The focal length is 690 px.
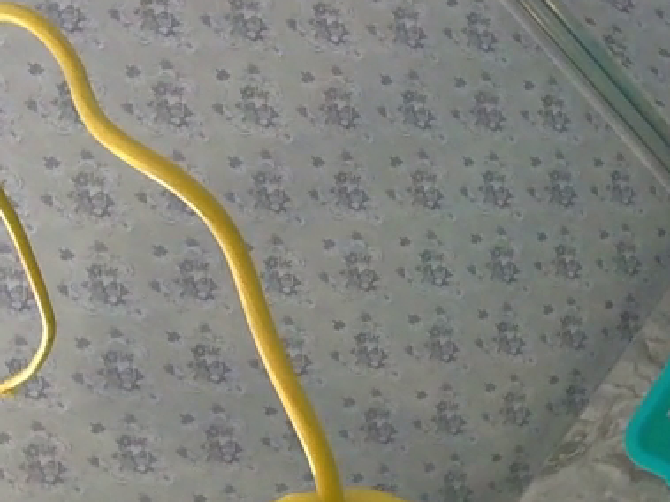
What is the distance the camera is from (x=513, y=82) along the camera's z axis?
784 millimetres

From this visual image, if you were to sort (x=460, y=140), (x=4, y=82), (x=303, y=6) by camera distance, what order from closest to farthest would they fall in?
1. (x=4, y=82)
2. (x=303, y=6)
3. (x=460, y=140)

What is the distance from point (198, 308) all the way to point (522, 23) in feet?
1.558

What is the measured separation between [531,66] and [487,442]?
437 mm

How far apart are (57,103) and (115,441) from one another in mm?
332

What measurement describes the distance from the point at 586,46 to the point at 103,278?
1.903ft

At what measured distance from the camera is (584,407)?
84.6 cm

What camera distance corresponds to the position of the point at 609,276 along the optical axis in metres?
0.841

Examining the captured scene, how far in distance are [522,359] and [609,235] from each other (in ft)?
0.607

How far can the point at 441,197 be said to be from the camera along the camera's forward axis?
0.767m

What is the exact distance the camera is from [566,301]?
82.5 cm

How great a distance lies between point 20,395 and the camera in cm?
65.0

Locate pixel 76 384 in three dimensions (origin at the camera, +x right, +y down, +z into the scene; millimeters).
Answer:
(-251, 130, 665)

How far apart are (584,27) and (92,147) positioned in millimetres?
541

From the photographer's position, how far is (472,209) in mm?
779

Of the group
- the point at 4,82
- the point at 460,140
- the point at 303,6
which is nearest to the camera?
the point at 4,82

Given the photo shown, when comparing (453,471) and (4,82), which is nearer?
(4,82)

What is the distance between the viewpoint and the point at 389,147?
74.5cm

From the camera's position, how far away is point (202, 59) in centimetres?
68.1

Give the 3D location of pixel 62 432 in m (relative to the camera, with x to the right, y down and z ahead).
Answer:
(-0.265, 0.177, 0.663)

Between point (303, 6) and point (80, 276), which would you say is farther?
point (303, 6)

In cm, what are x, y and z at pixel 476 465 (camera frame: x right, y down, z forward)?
(16.6, 25.2, 80.3)

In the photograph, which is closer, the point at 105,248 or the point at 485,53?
the point at 105,248
